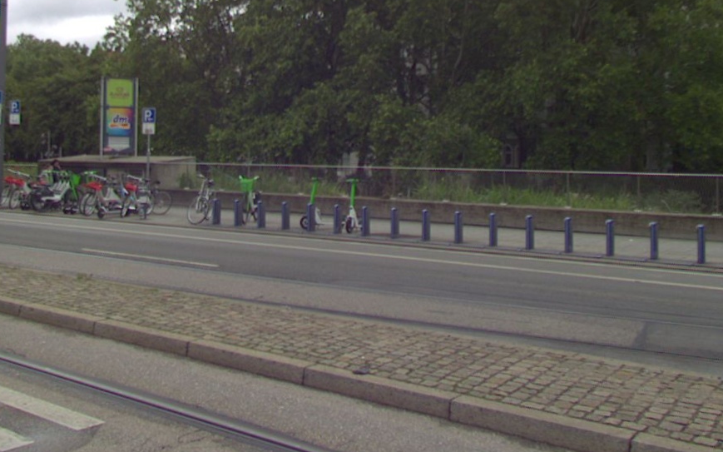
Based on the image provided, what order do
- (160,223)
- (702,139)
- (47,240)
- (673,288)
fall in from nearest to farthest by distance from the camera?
1. (673,288)
2. (47,240)
3. (160,223)
4. (702,139)

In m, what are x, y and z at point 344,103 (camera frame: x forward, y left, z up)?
(47.04, 1.00, 6.74)

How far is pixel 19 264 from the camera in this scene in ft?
35.4

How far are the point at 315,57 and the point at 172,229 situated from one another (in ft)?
104

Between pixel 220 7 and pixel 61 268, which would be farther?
pixel 220 7

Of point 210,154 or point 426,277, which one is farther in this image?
point 210,154

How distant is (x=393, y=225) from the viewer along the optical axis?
69.7ft

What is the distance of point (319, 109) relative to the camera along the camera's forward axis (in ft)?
153

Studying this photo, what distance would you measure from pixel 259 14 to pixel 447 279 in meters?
42.0

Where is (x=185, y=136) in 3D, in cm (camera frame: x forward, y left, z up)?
(5761, 1249, 610)

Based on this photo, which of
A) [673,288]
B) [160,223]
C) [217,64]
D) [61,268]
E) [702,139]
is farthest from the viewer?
[217,64]

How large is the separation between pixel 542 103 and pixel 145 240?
30784 mm

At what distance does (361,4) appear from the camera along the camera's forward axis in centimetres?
4964

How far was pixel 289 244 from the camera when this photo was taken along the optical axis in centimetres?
1590

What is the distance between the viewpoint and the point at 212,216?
2157 cm

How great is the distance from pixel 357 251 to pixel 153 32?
143ft

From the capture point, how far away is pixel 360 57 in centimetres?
4721

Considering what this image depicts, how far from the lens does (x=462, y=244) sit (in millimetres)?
16417

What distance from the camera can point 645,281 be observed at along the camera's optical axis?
1156 cm

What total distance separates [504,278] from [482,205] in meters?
9.52

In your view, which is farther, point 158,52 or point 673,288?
point 158,52

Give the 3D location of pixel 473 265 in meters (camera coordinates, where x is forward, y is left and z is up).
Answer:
(12.75, -1.61, -0.55)

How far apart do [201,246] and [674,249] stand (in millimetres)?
8739
